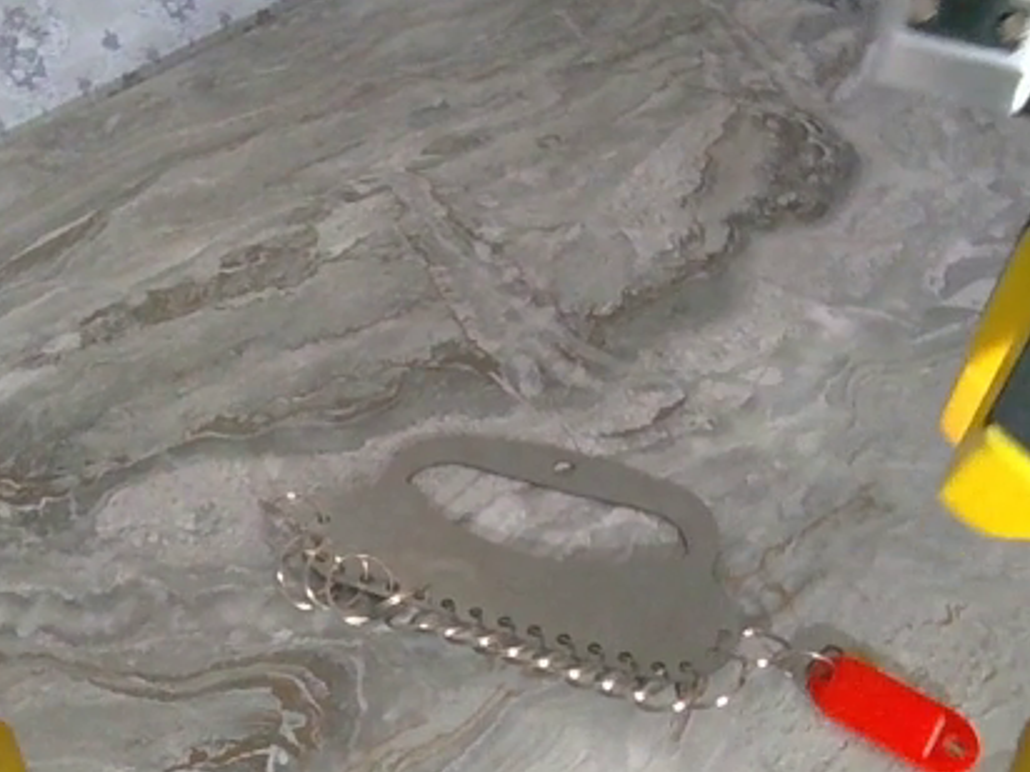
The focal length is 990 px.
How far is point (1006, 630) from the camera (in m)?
0.301
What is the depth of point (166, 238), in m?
0.493
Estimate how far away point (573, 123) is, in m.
0.543
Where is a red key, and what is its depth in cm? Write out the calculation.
Position in the image: (861, 695)
Opposite edges: (876, 745), (908, 686)
Span in pixels = √((908 − 876)² + (745 − 686)²) = 67 px
Real span ≈ 2.0 cm
Distance = focal length × real span / span in pixels = 990 × 2.0 / 67 = 29.6 cm
